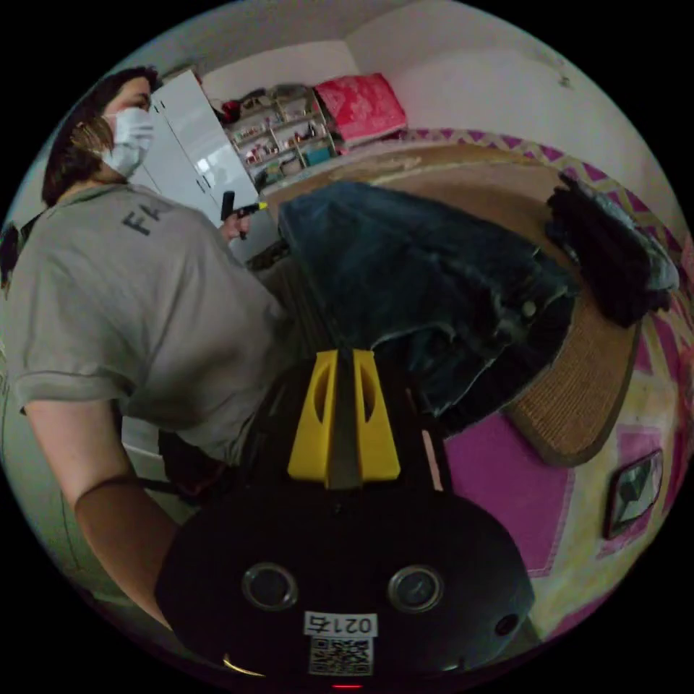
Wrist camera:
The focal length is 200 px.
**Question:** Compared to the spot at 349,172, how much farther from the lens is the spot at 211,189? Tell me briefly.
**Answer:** Approximately 65.6cm.

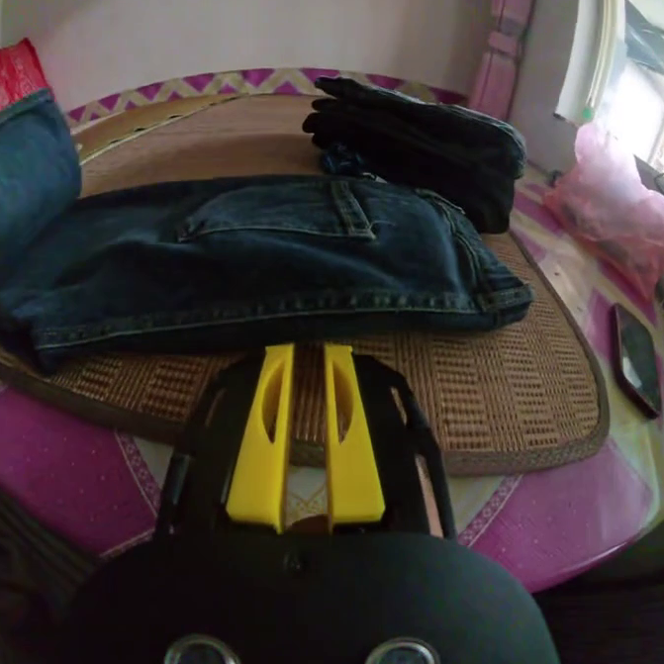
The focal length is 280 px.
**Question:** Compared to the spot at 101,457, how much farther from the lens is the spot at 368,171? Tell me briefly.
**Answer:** Approximately 26.2cm.

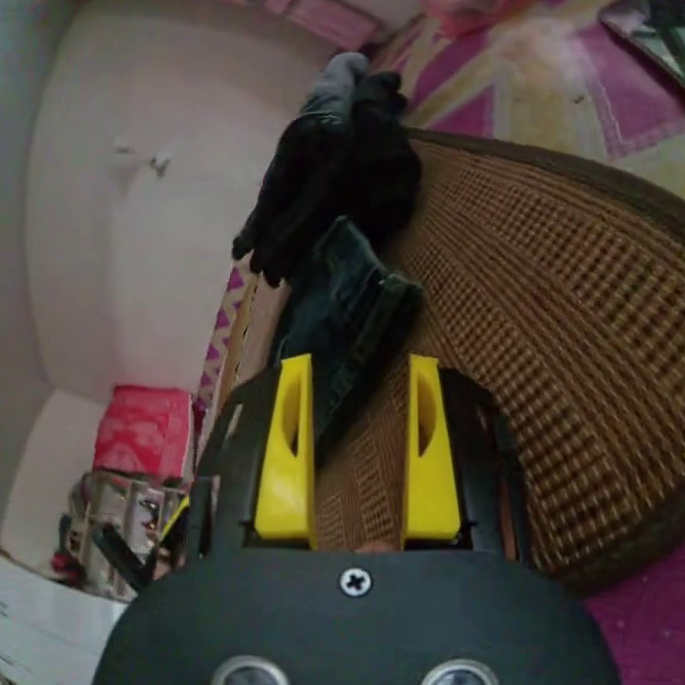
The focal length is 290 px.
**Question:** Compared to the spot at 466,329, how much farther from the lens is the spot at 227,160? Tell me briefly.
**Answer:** Approximately 152.2cm.

